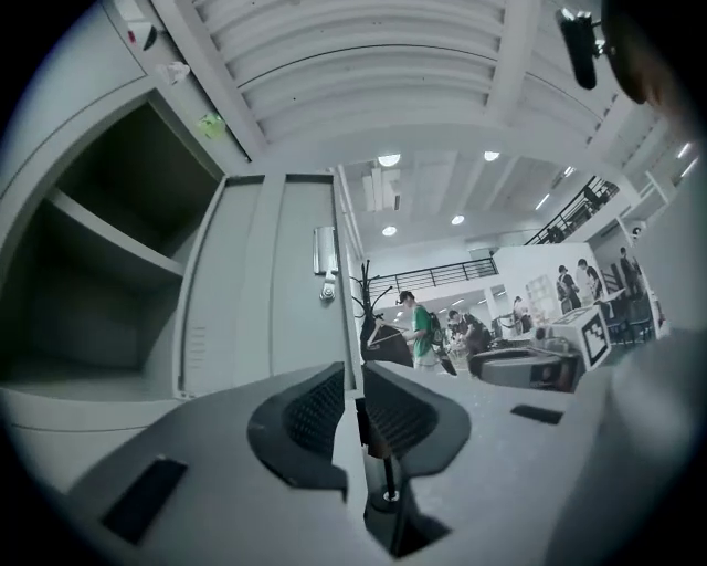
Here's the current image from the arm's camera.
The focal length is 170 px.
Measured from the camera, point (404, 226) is 5616 mm away.
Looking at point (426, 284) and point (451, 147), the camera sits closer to point (451, 147).
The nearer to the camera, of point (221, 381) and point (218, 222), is point (221, 381).
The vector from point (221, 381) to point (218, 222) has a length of 273 mm.
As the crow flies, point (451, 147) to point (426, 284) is 5636 mm.
